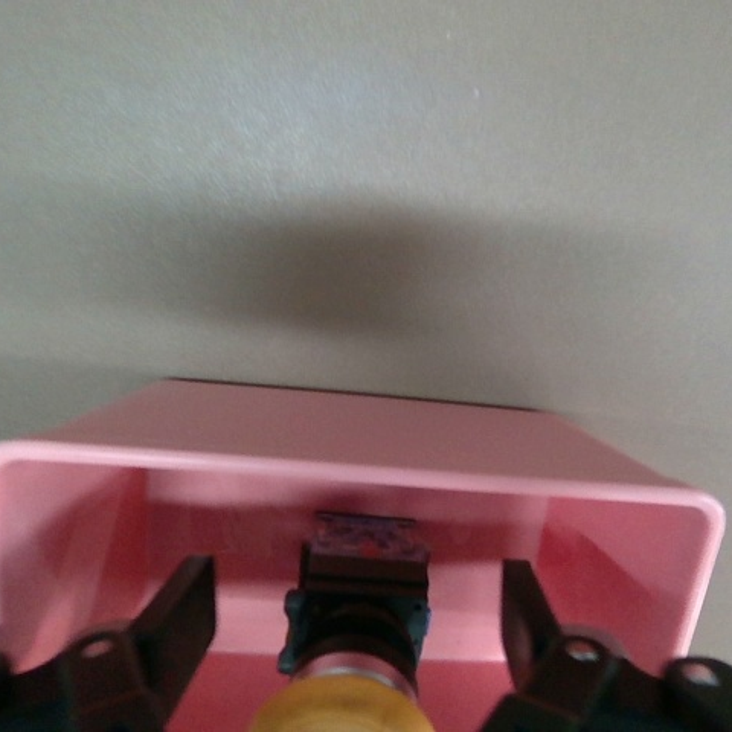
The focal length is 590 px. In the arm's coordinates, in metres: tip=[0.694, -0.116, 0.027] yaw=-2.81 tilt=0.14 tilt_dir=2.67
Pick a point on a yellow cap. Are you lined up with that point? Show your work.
Yellow cap: at (345, 702)
Spot straight below the gripper: (358, 530)
Error right in the picture ~ -0.005 m
Error up in the picture ~ 0.006 m (measured parallel to the ground, though from here the point appears below the landing spot)
Picture right, in the arm's axes = (cos(yaw), sin(yaw)) = (cos(-2.81), sin(-2.81)) = (-0.946, -0.326)
Picture up, in the arm's axes = (-sin(yaw), cos(yaw)) = (0.326, -0.946)
Move = error right * picture right + error up * picture up = -0.005 * (-0.946, -0.326) + 0.006 * (0.326, -0.946) = (0.007, -0.004) m
Target = tip + move = (0.694, -0.116) + (0.007, -0.004) = (0.701, -0.120) m
Distance to move = sqrt(0.007**2 + (-0.004)**2) = 0.008 m
Lined up (within 0.02 m)? 0.008 < 0.02, so yes
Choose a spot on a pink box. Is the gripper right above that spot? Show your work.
Pink box: at (90, 507)
Spot straight below the gripper: (358, 530)
Error right in the picture ~ -0.066 m
Error up in the picture ~ 0.030 m
Picture right, in the arm's axes = (cos(yaw), sin(yaw)) = (cos(-2.81), sin(-2.81)) = (-0.946, -0.326)
Picture up, in the arm's axes = (-sin(yaw), cos(yaw)) = (0.326, -0.946)
Move = error right * picture right + error up * picture up = -0.066 * (-0.946, -0.326) + 0.030 * (0.326, -0.946) = (0.072, -0.007) m
Target = tip + move = (0.694, -0.116) + (0.072, -0.007) = (0.766, -0.123) m
Distance to move = sqrt(0.072**2 + (-0.007)**2) = 0.072 m
Lined up (within 0.02 m)? 0.072 >= 0.02, so no
